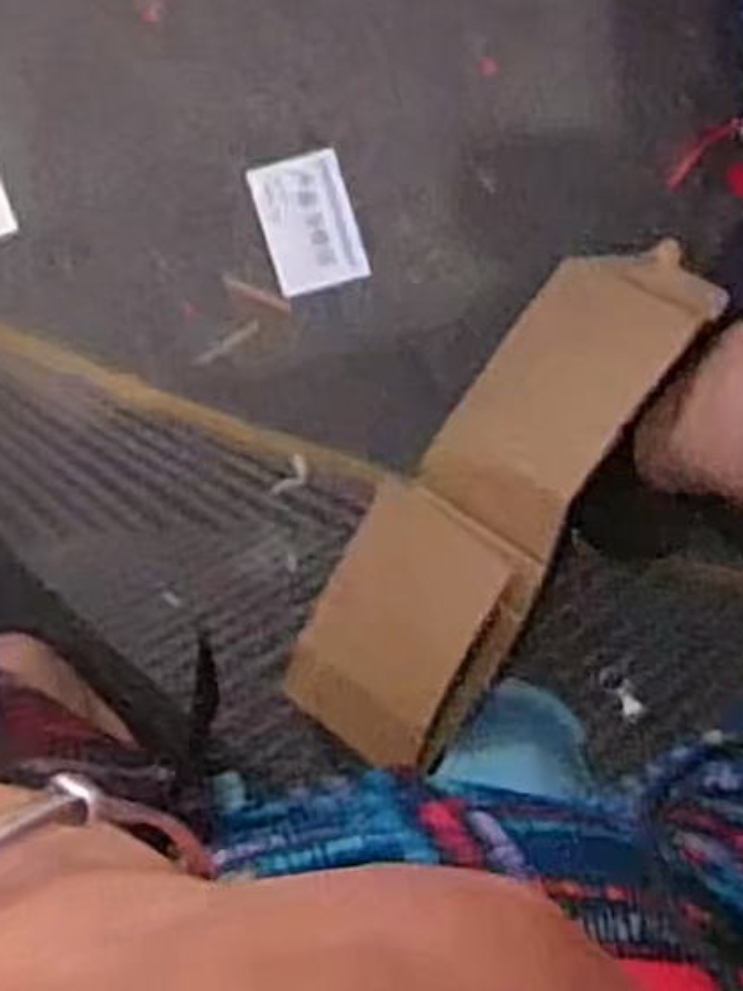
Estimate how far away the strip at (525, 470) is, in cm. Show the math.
Edge pixels: (668, 238), (349, 748)
Actual size ≈ 33.1 cm
Apparent size = sqrt((668 - 349)^2 + (748 - 238)^2) = 602 px
Focal length ≈ 1300 px
Distance from the camera = focal length * actual size / apparent size = 1300 * 33.1 / 602 = 71.5 cm
